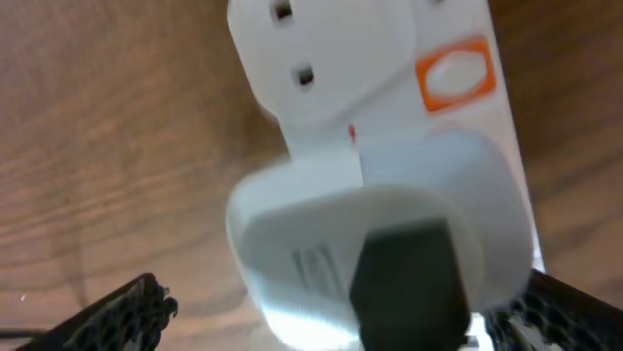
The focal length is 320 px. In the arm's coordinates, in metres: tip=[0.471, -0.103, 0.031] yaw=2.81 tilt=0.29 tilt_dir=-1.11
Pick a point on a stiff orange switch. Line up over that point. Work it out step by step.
Stiff orange switch: pixel (457, 76)
Spot straight below the gripper: (307, 290)
Error right in the picture ≈ 0.038 m
Error up in the picture ≈ 0.063 m
Picture right, in the arm's axes = (cos(yaw), sin(yaw)) = (cos(2.81), sin(2.81)) = (-0.946, 0.326)
Picture up, in the arm's axes = (-sin(yaw), cos(yaw)) = (-0.326, -0.946)
Move = error right · picture right + error up · picture up = 0.038 · (-0.946, 0.326) + 0.063 · (-0.326, -0.946) = (-0.056, -0.047) m
Target = tip + move = (0.471, -0.103) + (-0.056, -0.047) = (0.415, -0.150) m
Distance to move = √((-0.056)² + (-0.047)²) = 0.073 m
Lined up to begin with (within 0.02 m)? 0.073 ≥ 0.02, so no
